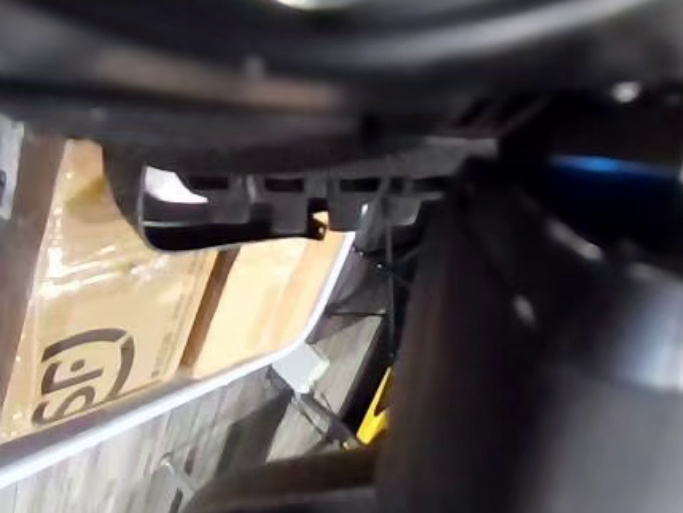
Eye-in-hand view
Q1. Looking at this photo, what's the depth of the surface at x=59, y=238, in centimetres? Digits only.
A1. 27.2

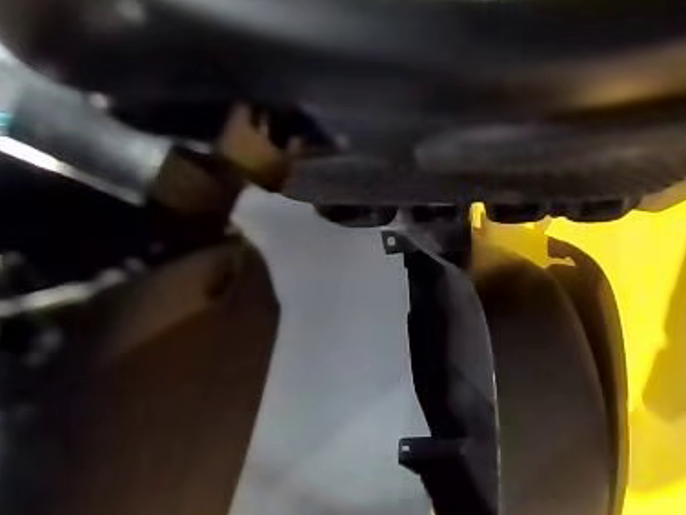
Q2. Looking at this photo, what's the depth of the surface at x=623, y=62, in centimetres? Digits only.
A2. 4.8

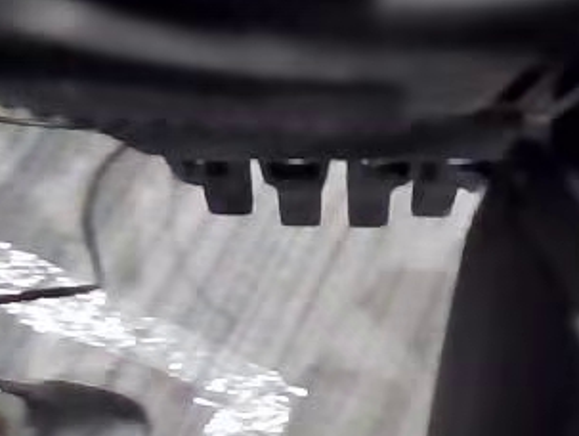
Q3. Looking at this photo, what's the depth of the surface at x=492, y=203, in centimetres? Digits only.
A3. 6.1

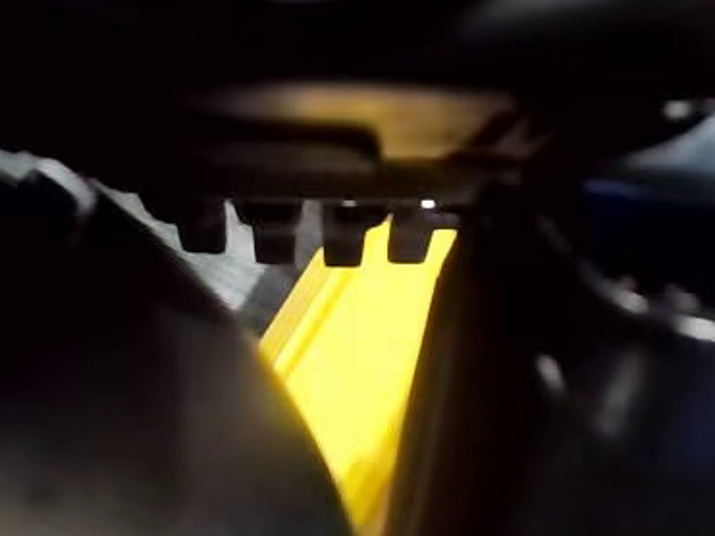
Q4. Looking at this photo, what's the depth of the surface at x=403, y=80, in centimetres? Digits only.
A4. 5.5

